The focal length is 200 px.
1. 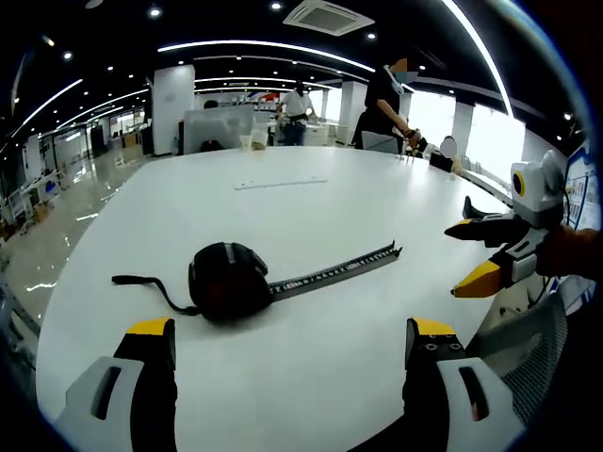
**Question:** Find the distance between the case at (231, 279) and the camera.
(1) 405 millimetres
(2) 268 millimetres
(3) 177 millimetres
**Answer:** 3

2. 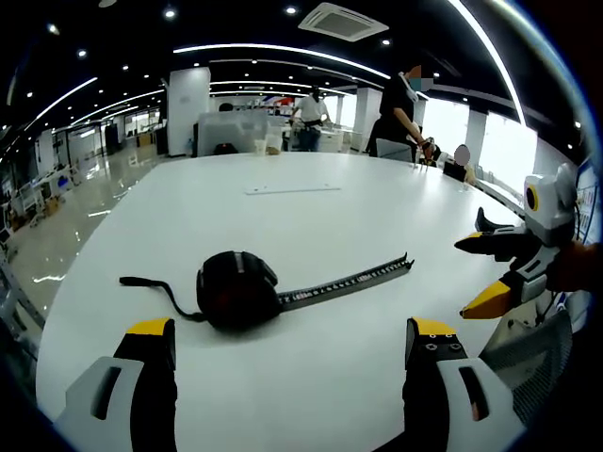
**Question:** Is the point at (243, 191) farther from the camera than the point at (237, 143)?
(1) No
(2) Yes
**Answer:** 1

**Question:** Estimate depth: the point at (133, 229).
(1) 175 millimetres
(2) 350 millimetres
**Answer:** 2

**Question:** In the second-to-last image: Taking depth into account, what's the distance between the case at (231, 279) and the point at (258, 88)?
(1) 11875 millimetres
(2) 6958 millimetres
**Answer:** 2

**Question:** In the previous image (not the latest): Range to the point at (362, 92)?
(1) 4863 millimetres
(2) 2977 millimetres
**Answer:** 1

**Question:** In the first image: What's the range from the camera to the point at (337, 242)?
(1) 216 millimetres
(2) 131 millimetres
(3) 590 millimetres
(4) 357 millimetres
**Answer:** 4

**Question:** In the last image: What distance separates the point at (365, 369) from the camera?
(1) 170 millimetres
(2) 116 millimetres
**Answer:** 1

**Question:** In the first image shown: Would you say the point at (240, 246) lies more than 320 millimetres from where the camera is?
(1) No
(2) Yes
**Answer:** 1

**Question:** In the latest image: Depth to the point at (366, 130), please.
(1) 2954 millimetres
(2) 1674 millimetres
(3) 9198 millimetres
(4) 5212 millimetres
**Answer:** 4

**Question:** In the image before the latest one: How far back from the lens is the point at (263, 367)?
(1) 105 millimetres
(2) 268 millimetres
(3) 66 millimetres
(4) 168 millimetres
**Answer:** 4

